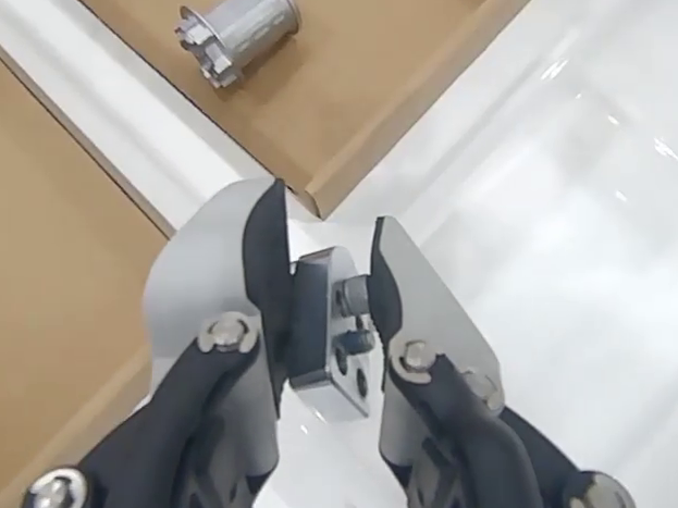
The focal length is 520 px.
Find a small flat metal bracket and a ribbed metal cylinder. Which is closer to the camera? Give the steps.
Small flat metal bracket: at (327, 348), depth ≈ 11.9 cm
Ribbed metal cylinder: at (241, 26), depth ≈ 28.8 cm
Comparison: 11.9 < 28.8
Answer: small flat metal bracket
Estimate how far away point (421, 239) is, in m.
0.314
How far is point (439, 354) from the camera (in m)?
0.094
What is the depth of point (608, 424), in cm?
29.2
